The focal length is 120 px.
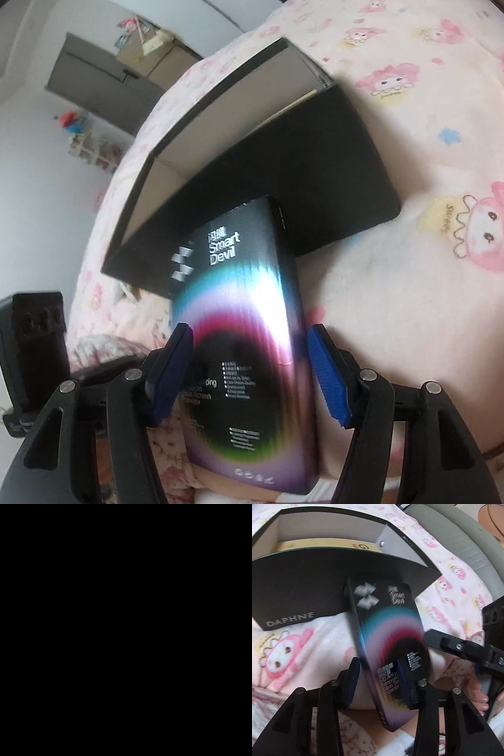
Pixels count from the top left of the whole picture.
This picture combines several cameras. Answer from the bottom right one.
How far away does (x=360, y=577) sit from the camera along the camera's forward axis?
0.120 m

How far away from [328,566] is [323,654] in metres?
0.115

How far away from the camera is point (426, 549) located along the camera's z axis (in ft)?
1.450

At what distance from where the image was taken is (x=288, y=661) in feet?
0.421

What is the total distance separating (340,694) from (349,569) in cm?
11.2

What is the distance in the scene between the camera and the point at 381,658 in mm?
118

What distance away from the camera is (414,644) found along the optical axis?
0.145 metres

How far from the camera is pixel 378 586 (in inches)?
5.16

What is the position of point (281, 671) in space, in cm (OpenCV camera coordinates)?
(-13.7, 5.9, 12.0)

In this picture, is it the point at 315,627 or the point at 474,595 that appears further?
the point at 474,595

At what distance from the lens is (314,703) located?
2.98 inches

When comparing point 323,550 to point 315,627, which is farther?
point 315,627

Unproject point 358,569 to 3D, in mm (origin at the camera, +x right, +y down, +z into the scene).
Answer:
(-19, -60, 107)

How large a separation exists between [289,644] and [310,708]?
0.348ft

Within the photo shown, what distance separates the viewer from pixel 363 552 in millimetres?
86

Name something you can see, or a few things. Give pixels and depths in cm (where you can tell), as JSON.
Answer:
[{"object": "pink cartoon-print blanket", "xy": [280, 655], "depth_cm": 12.5}, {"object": "open black DAPHNE shoebox", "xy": [300, 585]}, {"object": "tan flat package", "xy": [319, 544]}]

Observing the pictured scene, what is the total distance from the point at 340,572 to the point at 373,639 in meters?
0.074

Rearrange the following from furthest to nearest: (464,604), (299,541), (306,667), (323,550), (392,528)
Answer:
1. (464,604)
2. (392,528)
3. (299,541)
4. (306,667)
5. (323,550)
